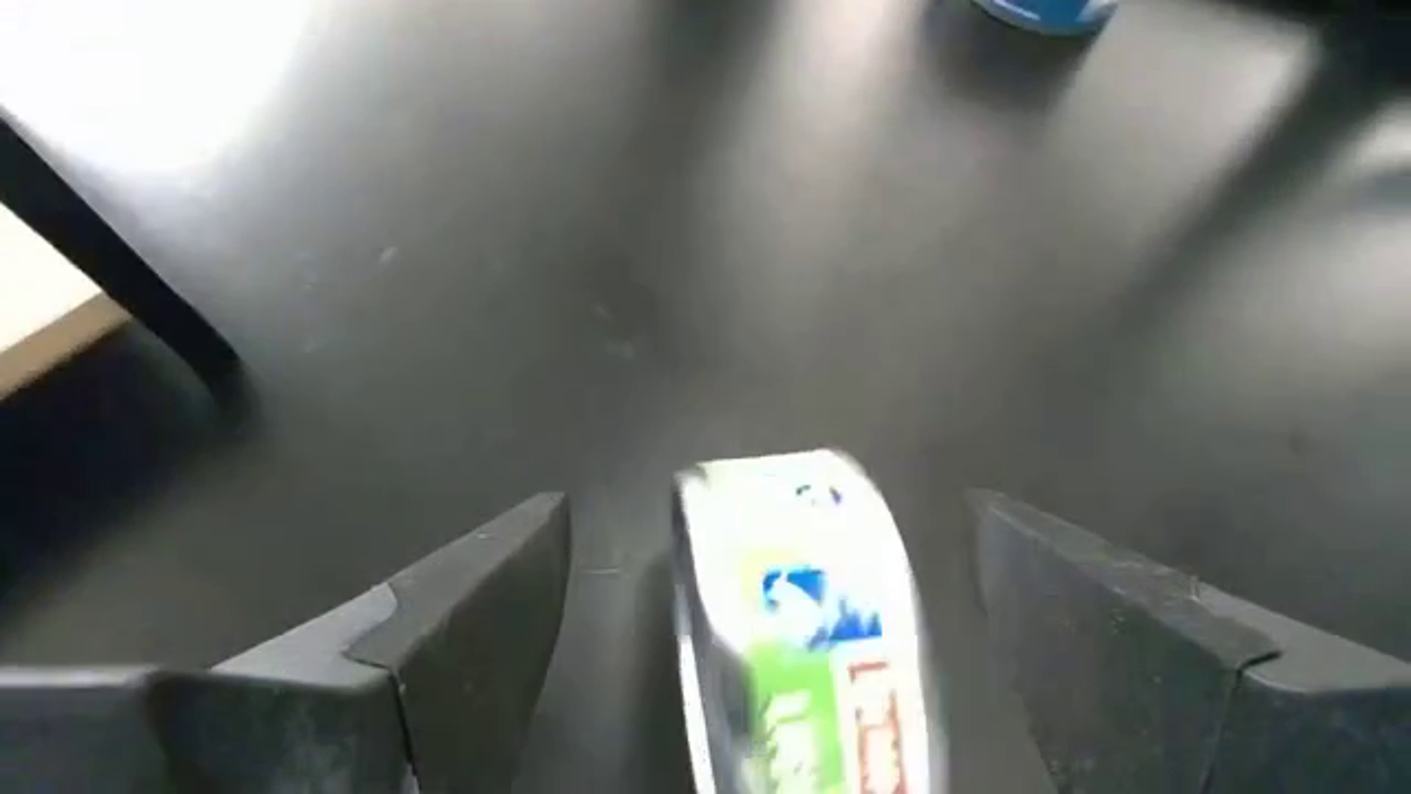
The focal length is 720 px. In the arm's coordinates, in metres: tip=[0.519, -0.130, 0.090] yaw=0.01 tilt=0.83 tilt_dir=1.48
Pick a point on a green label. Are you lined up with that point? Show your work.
Green label: pixel (777, 682)
Spot straight below the gripper: (763, 549)
Gap right in the picture ≈ 0.002 m
Gap up in the picture ≈ -0.021 m
Picture right, in the arm's axes = (cos(yaw), sin(yaw)) = (cos(0.01), sin(0.01)) = (1.000, 0.010)
Picture up, in the arm's axes = (-sin(yaw), cos(yaw)) = (-0.010, 1.000)
Move = gap right × picture right + gap up × picture up = 0.002 × (1.000, 0.010) + (-0.021) × (-0.010, 1.000) = (0.002, -0.021) m
Goal = tip + move = (0.519, -0.130) + (0.002, -0.021) = (0.521, -0.151) m
Length of the move = √(0.002² + (-0.021)²) = 0.021 m
Lined up (within 0.02 m)? 0.021 ≥ 0.02, so no
